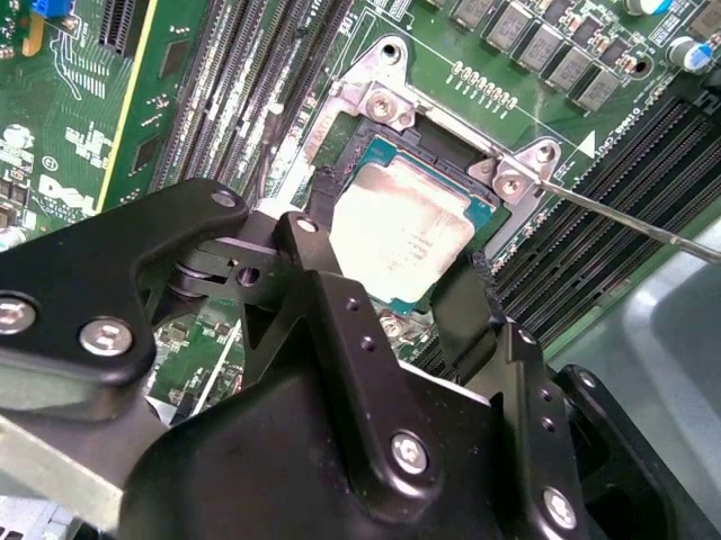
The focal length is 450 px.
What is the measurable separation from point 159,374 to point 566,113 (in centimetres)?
19.7

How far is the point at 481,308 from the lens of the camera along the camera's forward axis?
0.127 metres

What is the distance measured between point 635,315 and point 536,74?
9.4 cm

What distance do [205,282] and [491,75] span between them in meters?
0.096

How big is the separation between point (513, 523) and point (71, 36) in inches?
6.38

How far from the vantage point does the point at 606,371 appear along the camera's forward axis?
0.523ft

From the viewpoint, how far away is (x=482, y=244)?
6.18 inches

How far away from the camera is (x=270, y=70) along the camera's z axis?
0.418 feet

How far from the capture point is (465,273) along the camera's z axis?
14.2cm

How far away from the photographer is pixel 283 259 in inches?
4.10

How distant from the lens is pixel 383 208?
143mm

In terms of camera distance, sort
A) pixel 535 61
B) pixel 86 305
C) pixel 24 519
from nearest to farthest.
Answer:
pixel 86 305, pixel 535 61, pixel 24 519

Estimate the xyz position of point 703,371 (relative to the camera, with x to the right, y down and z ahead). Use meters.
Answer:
(0.103, 0.031, 0.132)

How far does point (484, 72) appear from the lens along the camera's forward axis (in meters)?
0.126

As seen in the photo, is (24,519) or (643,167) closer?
(643,167)

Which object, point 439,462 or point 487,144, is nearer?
point 439,462

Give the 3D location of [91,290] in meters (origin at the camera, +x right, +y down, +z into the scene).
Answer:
(-0.039, 0.003, 0.065)

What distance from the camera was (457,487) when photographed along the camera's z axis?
69 mm

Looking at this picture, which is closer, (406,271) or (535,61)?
(535,61)

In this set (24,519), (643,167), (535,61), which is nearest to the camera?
(535,61)

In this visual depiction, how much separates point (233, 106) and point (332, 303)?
0.082 meters

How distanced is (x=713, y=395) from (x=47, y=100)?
0.219m

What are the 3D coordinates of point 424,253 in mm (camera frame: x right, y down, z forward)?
(22, -5, 152)
